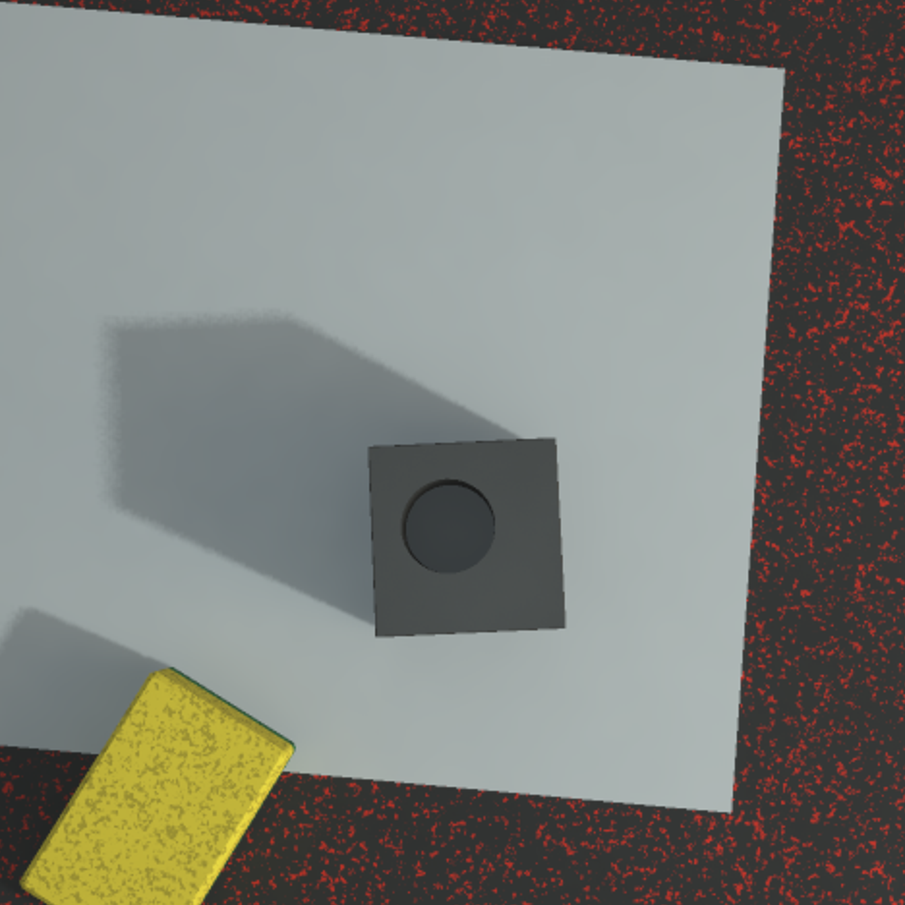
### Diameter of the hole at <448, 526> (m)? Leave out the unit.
0.03

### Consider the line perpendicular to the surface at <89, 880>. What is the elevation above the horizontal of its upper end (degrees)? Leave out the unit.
90

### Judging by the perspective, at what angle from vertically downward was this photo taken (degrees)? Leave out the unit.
5

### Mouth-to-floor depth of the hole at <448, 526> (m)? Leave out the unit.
0.03

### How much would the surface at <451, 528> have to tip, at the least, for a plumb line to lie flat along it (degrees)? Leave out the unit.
90

